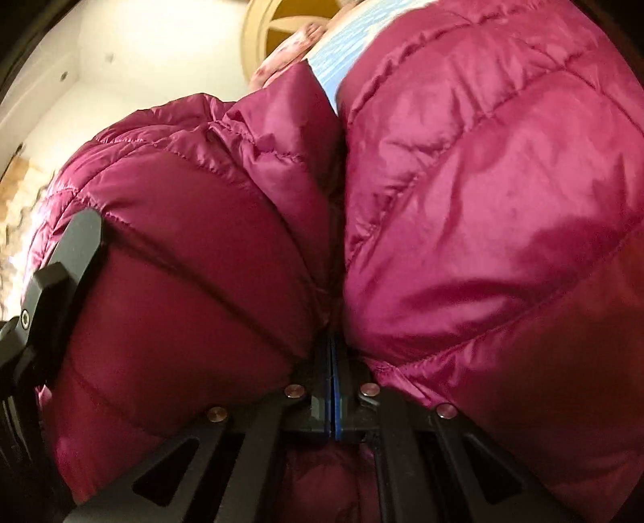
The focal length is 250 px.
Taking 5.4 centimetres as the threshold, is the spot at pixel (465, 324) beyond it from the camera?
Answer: yes
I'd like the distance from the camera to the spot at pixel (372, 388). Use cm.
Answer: The spot at pixel (372, 388) sits about 7.6 centimetres away.
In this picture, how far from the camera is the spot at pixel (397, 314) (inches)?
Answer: Estimated at 3.4 inches.
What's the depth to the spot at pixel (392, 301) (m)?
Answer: Somewhere near 0.088 metres.
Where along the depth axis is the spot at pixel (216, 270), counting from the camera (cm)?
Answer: Around 7.8 centimetres.
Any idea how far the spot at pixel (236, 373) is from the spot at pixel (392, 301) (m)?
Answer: It comes to 0.060 metres.
